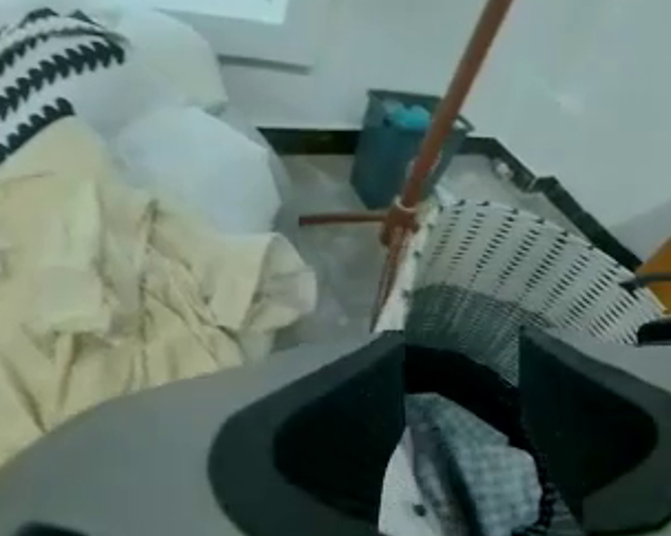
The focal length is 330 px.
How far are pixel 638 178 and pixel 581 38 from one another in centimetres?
56.4

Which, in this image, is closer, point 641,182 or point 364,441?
point 364,441

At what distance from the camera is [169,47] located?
1.436 feet

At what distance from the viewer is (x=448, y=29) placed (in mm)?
744

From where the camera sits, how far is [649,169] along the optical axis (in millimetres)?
768

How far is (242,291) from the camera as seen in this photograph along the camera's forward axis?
356 mm

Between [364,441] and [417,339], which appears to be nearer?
[364,441]

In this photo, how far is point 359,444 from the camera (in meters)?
0.103

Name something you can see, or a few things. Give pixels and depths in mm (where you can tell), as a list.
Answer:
- garment (483, 488)
- basket (508, 249): 390 mm

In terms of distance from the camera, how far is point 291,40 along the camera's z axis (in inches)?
26.71

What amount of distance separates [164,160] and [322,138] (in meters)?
0.640

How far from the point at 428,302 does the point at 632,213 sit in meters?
1.003

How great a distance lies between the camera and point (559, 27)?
78.6 cm

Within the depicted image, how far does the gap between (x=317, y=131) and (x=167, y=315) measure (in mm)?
744

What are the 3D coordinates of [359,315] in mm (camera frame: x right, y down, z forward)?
(50, 103, 758)

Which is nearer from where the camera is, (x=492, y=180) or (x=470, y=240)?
(x=470, y=240)

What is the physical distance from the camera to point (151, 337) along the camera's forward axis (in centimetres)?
31.0

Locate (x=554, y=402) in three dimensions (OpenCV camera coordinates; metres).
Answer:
(0.060, 0.044, 0.087)
